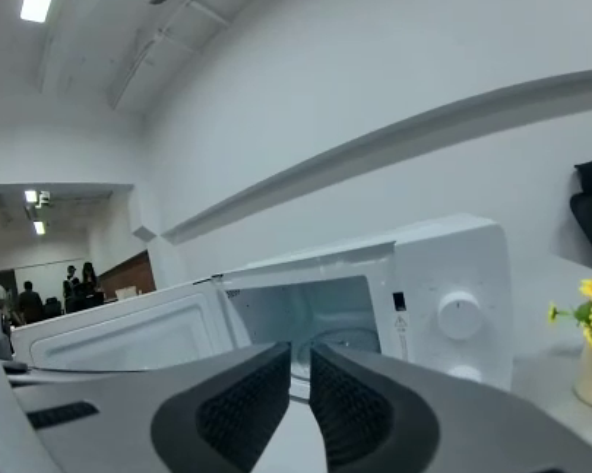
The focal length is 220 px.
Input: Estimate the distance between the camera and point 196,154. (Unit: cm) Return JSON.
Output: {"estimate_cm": 181.5}
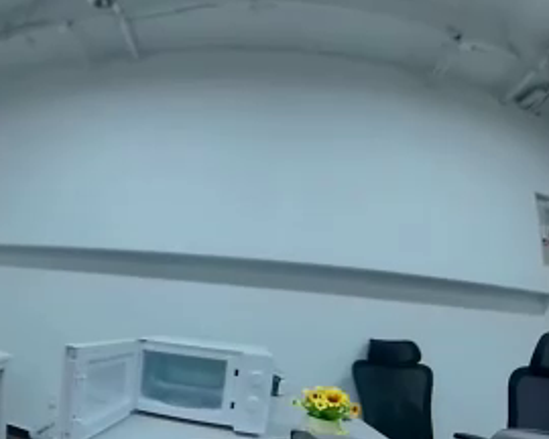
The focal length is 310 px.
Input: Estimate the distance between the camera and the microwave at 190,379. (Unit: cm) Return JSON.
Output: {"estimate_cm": 111.6}
